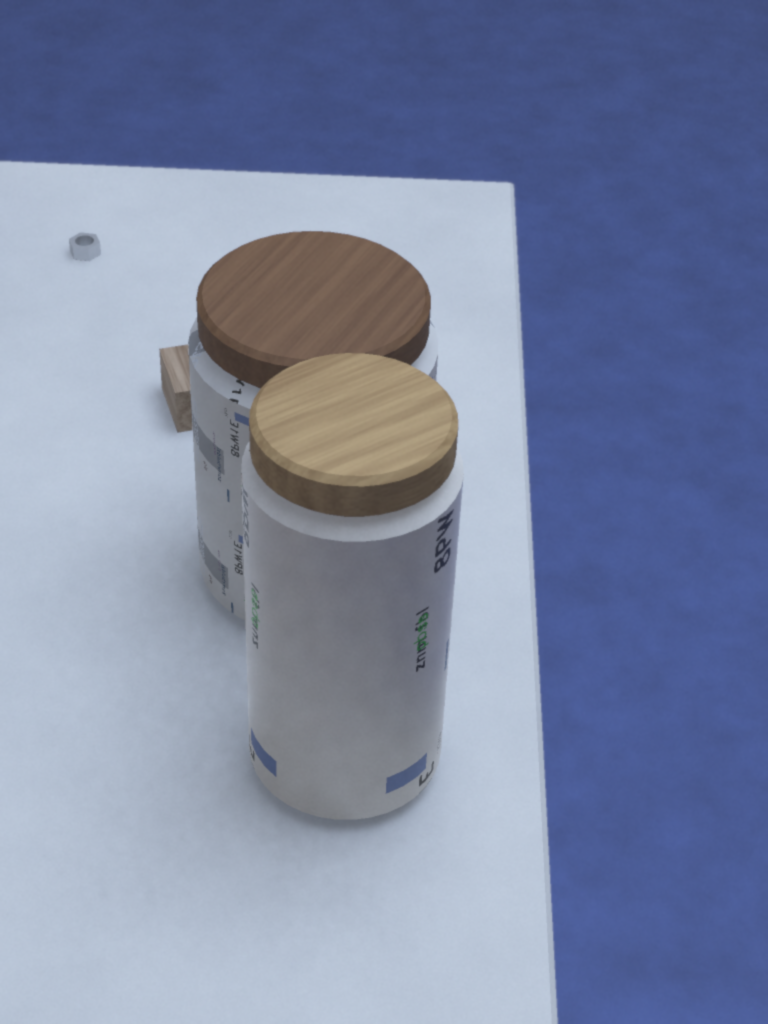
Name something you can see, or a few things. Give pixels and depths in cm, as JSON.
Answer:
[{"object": "nut", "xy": [85, 246], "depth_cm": 80.8}]

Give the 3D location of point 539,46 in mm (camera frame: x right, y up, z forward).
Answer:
(233, 698, 2651)

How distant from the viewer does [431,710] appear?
0.555m

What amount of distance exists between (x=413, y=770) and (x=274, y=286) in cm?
16.5

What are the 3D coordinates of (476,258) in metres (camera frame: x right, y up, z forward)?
(0.043, 0.118, 0.823)

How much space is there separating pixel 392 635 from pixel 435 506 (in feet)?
0.145

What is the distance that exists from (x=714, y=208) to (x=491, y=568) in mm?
1758

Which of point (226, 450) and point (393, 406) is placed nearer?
point (393, 406)

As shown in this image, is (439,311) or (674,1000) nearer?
(439,311)

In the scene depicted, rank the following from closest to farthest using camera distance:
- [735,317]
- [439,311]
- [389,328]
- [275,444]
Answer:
[275,444], [389,328], [439,311], [735,317]

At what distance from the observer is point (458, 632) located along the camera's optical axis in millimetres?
642

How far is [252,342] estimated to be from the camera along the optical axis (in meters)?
0.560

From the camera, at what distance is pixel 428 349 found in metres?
0.589

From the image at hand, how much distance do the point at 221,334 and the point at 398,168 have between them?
1860 mm

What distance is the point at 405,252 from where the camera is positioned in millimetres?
825

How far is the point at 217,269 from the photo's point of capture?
59.0cm

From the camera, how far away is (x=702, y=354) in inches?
82.17

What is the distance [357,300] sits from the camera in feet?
1.899
